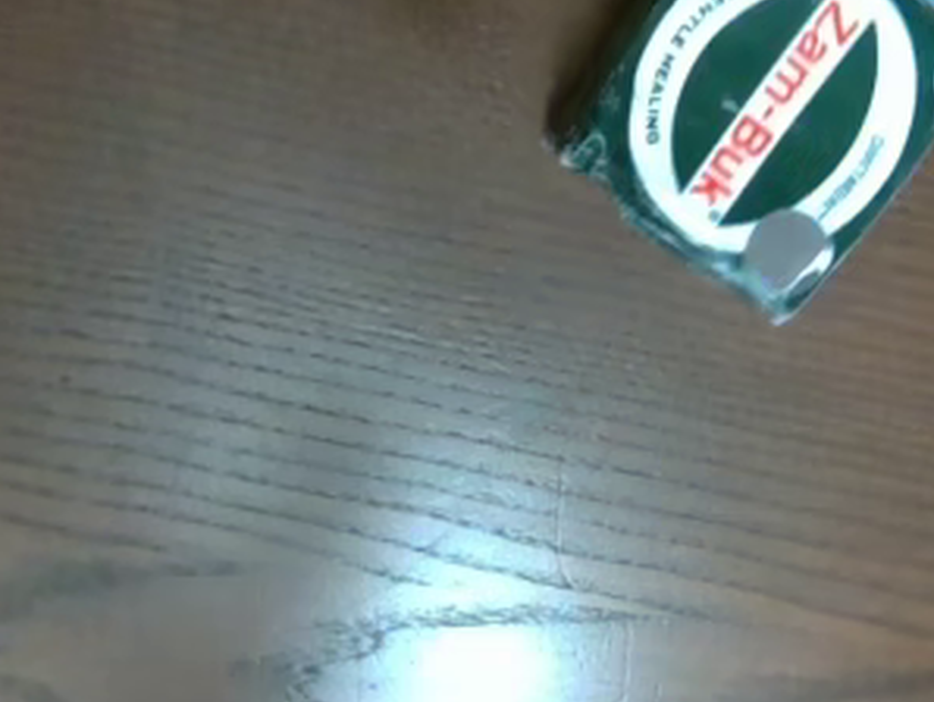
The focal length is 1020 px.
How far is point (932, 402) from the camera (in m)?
0.248
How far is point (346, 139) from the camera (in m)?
0.218
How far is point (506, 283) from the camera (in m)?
0.233
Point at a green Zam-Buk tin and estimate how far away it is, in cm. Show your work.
Pixel: (778, 92)
Endpoints: (651, 6), (891, 193)
Size in pixels = √((891 − 651)² + (193 − 6)²) = 304 px
Physical size ≈ 6.0 cm
Distance from the camera = focal length × physical size / size in pixels = 1020 × 6.0 / 304 = 20.1 cm
